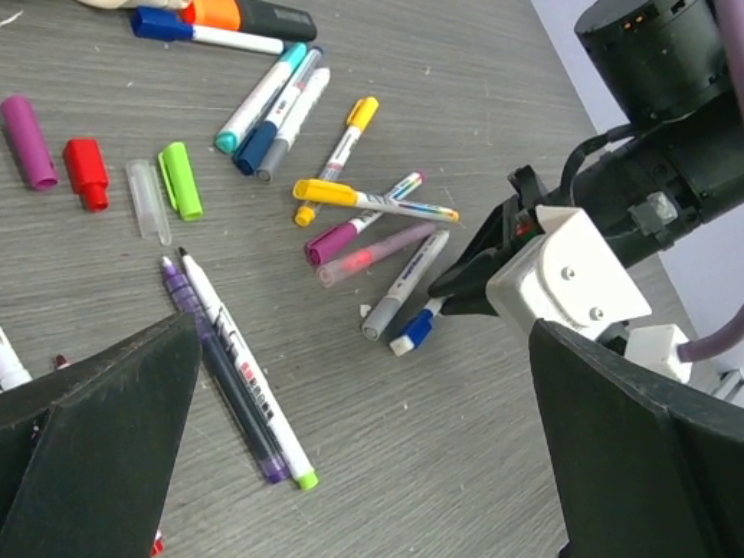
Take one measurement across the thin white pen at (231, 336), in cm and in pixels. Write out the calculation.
True size: about 12.9 cm
Edges: (187, 252), (310, 486)
Size in the image = sqrt((310 - 187)^2 + (486 - 252)^2) = 264 px
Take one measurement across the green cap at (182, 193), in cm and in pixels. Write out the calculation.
True size: about 4.2 cm
Edges: (169, 145), (190, 220)
Size in the image = sqrt((190 - 169)^2 + (220 - 145)^2) = 78 px
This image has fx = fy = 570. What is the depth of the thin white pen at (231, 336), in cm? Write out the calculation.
Distance from the camera = focal length * true size / size in the image = 570 * 12.9 / 264 = 27.9 cm
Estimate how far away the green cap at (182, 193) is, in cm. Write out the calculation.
Distance from the camera = focal length * true size / size in the image = 570 * 4.2 / 78 = 30.7 cm
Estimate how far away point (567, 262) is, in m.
0.214
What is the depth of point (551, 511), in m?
0.386
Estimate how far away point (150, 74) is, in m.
0.316
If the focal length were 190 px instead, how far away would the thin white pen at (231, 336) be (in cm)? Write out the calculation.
Distance from the camera = focal length * true size / size in the image = 190 * 12.9 / 264 = 9.3 cm
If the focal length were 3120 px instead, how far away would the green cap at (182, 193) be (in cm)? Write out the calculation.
Distance from the camera = focal length * true size / size in the image = 3120 * 4.2 / 78 = 168.0 cm
